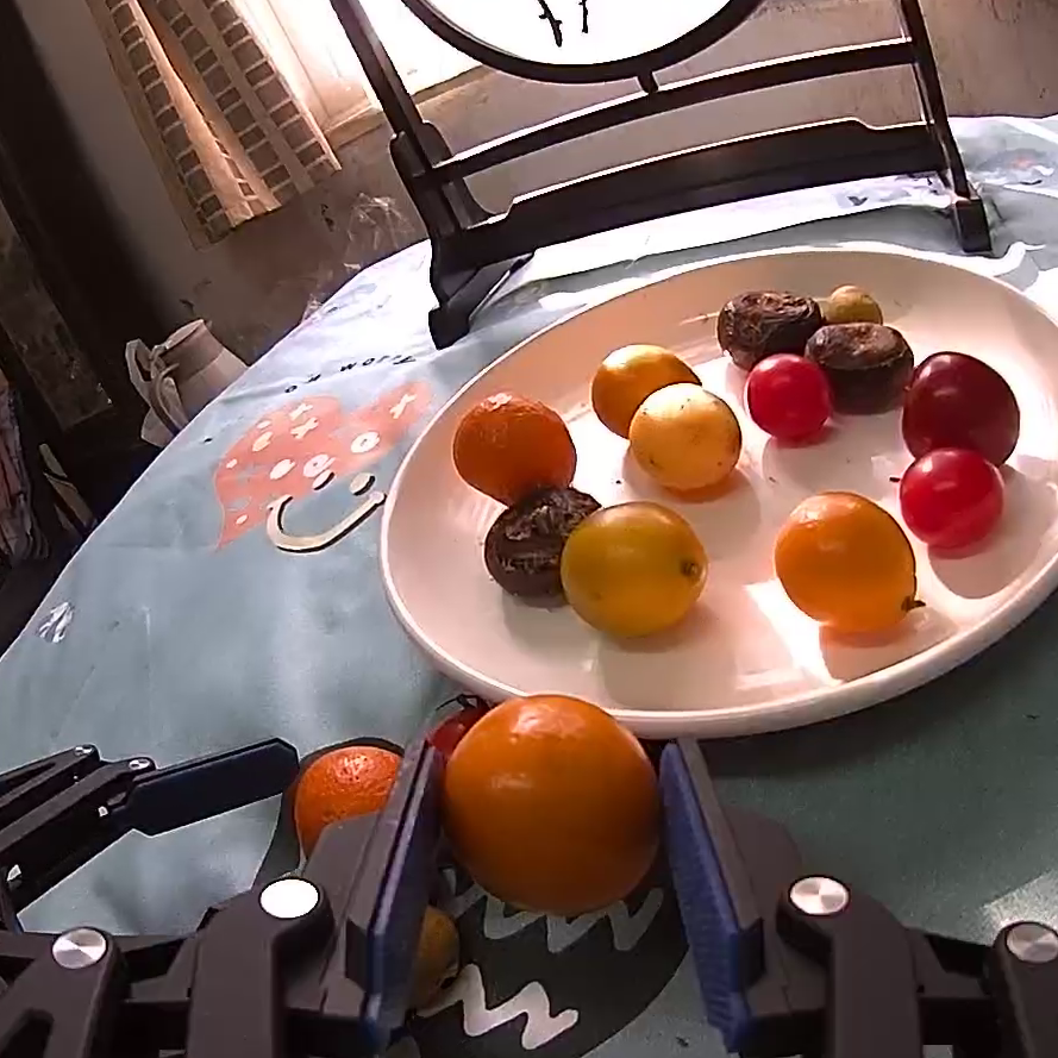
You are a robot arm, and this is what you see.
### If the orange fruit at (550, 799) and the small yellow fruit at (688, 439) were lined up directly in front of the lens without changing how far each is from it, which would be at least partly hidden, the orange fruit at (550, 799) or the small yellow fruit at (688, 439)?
the small yellow fruit

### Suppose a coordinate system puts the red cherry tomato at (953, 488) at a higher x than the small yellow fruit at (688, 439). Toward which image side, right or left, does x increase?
right

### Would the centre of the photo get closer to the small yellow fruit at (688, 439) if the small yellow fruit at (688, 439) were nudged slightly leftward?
yes

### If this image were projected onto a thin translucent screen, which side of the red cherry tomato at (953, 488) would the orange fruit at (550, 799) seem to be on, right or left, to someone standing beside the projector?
left

